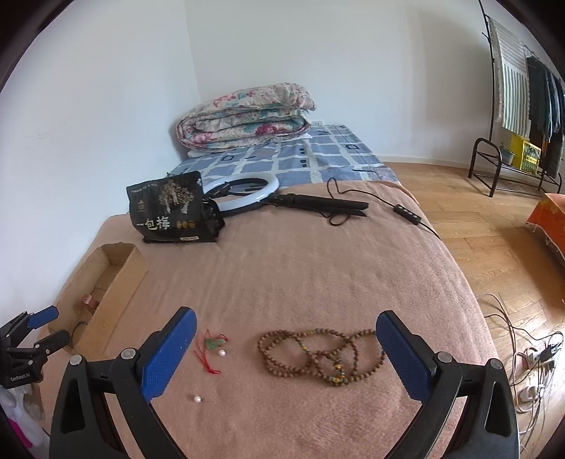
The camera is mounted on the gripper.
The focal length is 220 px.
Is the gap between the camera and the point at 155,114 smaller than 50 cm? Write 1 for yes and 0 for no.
0
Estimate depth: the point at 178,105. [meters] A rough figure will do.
1.01
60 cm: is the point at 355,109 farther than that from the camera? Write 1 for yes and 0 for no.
1
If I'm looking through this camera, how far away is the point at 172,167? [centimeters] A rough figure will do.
104
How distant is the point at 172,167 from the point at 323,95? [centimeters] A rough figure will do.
110
